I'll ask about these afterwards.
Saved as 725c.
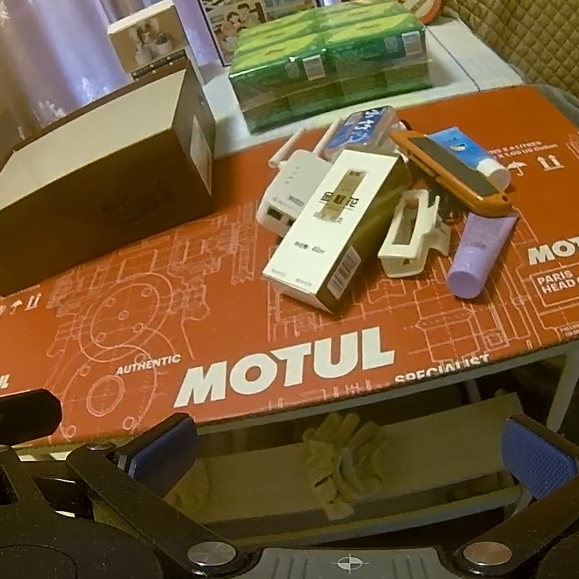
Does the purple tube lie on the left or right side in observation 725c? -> right
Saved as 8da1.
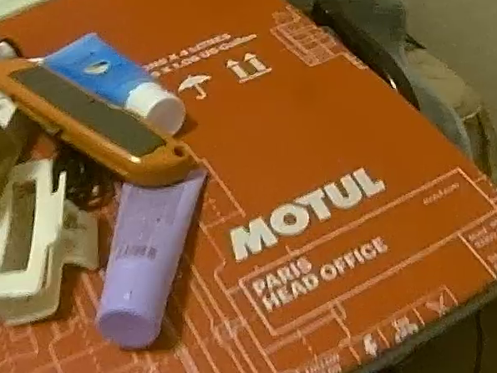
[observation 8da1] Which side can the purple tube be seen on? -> left
